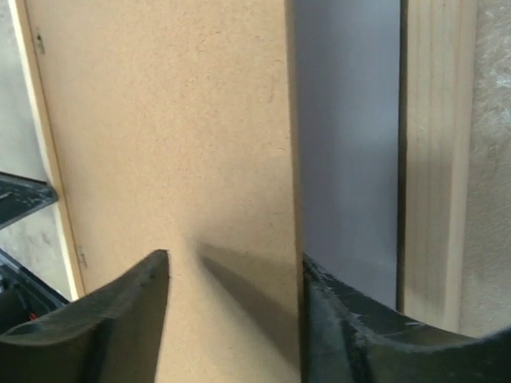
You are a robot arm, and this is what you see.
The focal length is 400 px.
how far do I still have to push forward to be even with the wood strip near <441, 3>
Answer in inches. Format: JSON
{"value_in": 2}

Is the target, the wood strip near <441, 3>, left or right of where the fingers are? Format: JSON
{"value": "right"}

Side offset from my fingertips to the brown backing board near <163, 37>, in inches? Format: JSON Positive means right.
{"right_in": -1}

